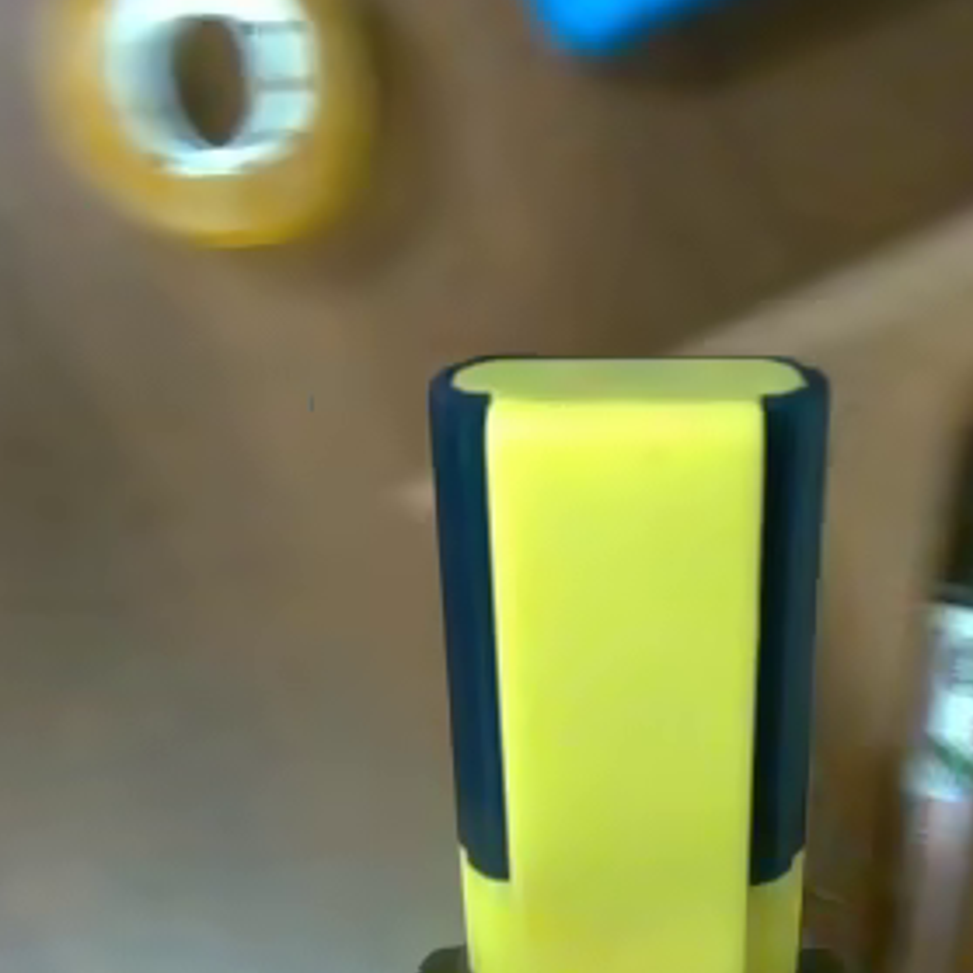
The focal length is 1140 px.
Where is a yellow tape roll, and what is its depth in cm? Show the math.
Location: (242, 179)
Edges: (47, 106), (371, 106)
Apparent size = 371 - 47 = 324 px
True size ≈ 6.3 cm
Depth = focal length × true size / apparent size = 1140 × 6.3 / 324 = 22.2 cm
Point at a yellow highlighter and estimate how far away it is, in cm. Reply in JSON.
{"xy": [629, 472], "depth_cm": 6.7}
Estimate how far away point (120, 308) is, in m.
0.226
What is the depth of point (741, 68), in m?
0.233
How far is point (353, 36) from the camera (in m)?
0.220
